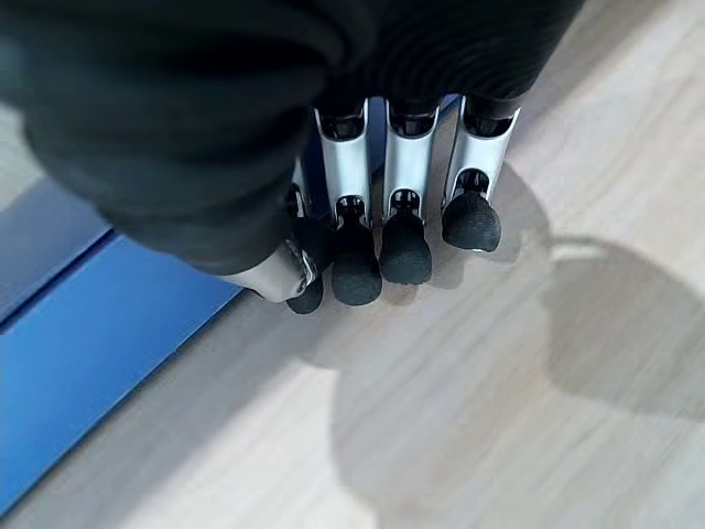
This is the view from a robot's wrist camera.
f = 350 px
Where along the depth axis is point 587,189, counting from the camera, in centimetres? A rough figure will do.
16 centimetres
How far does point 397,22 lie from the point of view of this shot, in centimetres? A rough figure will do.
6 centimetres
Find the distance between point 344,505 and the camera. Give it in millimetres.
136 millimetres
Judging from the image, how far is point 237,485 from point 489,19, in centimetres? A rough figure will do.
17 centimetres
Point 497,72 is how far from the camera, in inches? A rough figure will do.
3 inches
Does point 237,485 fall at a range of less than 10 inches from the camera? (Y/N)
Y
